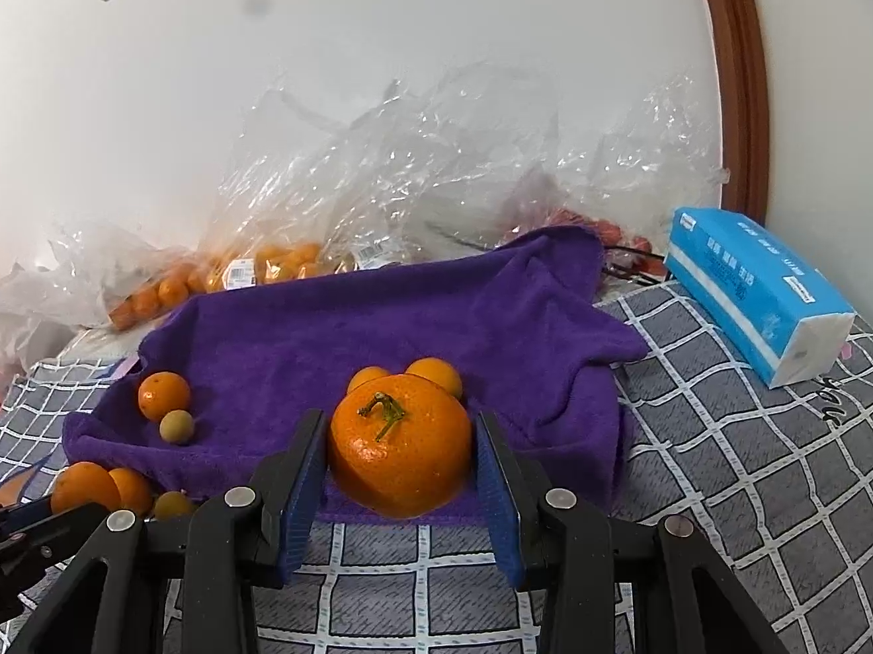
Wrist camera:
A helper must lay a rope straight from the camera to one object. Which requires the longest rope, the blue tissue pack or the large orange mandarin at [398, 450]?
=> The blue tissue pack.
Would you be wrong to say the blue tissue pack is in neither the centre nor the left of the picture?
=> No.
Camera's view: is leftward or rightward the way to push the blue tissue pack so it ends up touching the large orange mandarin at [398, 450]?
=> Leftward.
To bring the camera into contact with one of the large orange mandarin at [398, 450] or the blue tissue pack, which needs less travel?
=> The large orange mandarin.
